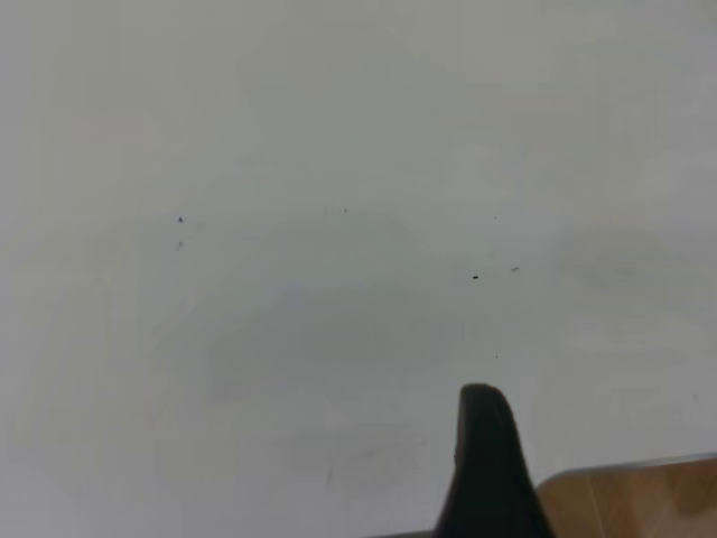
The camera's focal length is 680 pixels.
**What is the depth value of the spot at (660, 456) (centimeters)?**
Somewhere near 42.0 centimeters.

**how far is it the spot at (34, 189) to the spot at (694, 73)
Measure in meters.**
Close to 0.514 meters.

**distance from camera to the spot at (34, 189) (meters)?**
The spot at (34, 189) sits about 0.501 meters away.

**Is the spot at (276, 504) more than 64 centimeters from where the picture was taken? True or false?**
false

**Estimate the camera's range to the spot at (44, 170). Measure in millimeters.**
Close to 508 millimeters.

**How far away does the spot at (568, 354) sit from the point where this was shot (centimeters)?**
Roughly 44.8 centimeters.

